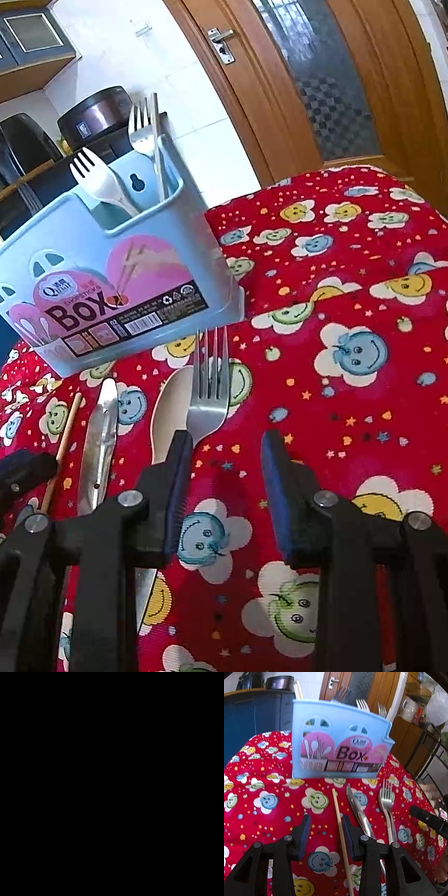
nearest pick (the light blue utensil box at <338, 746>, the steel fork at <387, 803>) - the light blue utensil box
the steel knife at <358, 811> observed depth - 157 millimetres
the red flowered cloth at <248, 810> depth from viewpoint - 111 millimetres
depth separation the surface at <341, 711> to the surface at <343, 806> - 44 millimetres
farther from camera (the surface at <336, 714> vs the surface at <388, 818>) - the surface at <388, 818>
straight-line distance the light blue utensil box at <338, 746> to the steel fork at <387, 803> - 136 millimetres
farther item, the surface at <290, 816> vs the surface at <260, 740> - the surface at <260, 740>
